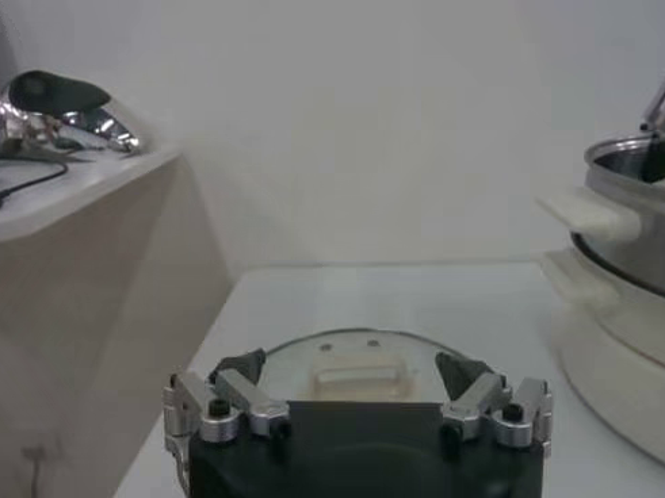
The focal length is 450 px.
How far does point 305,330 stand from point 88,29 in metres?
0.493

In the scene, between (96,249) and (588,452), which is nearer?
(588,452)

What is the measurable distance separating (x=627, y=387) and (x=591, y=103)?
0.398 m

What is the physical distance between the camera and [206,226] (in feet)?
2.280

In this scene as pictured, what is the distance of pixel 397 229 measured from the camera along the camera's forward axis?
2.203 feet

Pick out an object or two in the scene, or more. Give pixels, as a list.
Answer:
- cover (309, 349)

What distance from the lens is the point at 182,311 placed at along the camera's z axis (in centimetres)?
76.2

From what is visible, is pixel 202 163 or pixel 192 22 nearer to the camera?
pixel 192 22

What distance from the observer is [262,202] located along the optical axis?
0.671 meters

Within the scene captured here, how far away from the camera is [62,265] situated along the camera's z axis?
0.746m

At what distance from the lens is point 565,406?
407 mm

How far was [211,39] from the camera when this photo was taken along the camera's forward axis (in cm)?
58.7

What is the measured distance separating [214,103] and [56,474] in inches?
34.81

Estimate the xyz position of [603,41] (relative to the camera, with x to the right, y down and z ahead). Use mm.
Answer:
(340, -261, 552)

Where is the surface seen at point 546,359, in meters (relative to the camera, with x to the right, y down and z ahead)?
(0.226, 0.116, 0.466)

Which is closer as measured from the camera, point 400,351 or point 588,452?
point 588,452

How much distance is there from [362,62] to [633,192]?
1.257ft

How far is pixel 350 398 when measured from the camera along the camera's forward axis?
0.391 meters
